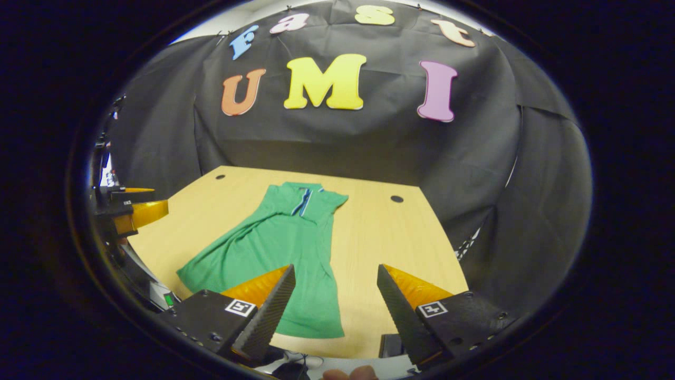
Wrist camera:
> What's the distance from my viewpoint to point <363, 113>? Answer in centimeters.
That's 59.4cm.
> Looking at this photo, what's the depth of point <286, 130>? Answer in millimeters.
About 681mm from the camera.
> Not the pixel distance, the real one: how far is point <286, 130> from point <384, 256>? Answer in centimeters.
Around 67.6cm.
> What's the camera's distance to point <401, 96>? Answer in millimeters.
It's about 522mm away.
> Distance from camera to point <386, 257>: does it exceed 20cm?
yes
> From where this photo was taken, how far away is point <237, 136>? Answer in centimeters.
About 72.5cm from the camera.
